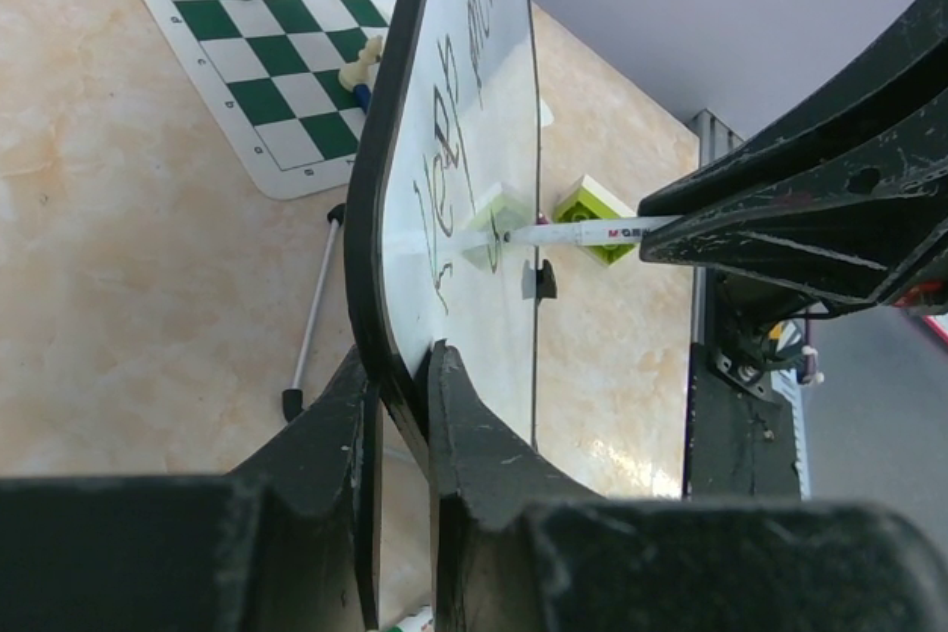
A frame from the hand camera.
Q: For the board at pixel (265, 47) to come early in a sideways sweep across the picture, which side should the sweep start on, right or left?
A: Left
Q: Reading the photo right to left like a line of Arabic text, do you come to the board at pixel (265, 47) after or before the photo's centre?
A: After
